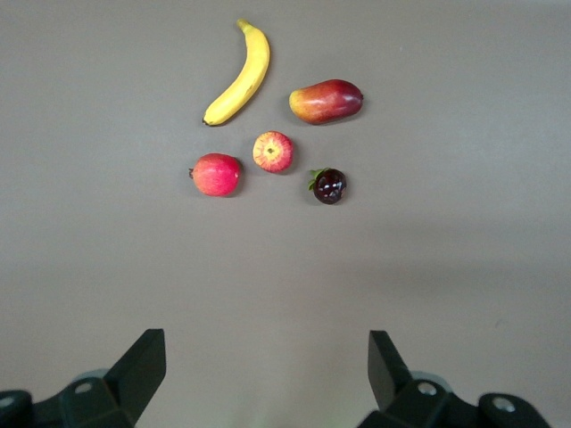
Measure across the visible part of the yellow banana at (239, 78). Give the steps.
True size ≈ 16.5 cm
Edge pixels: (225, 121), (257, 28)
Size in pixels = √((257 - 225)² + (121 - 28)²) = 98 px
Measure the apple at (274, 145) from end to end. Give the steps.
True size ≈ 6.8 cm
Edge pixels: (269, 171), (277, 131)
Size in pixels = √((277 - 269)² + (171 - 131)²) = 41 px
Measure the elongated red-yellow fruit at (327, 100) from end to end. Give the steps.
True size ≈ 11.6 cm
Edge pixels: (292, 112), (360, 91)
Size in pixels = √((360 - 292)² + (112 - 91)²) = 71 px
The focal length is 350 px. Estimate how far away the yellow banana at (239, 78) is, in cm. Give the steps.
Depth = focal length · true size / size in pixels = 350 · 16.5 / 98 = 58.9 cm
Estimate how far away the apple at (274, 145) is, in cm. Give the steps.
Depth = focal length · true size / size in pixels = 350 · 6.8 / 41 = 58.0 cm
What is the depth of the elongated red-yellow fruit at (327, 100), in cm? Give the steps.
Depth = focal length · true size / size in pixels = 350 · 11.6 / 71 = 57.2 cm
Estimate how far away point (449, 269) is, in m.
0.633
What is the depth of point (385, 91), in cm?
60.5
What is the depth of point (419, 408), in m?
0.096
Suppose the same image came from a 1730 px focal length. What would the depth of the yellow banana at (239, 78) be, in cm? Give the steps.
Depth = focal length · true size / size in pixels = 1730 · 16.5 / 98 = 291.3 cm
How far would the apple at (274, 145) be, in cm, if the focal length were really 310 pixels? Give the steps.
Depth = focal length · true size / size in pixels = 310 · 6.8 / 41 = 51.4 cm
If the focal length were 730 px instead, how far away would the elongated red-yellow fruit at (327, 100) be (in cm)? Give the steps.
Depth = focal length · true size / size in pixels = 730 · 11.6 / 71 = 119.3 cm
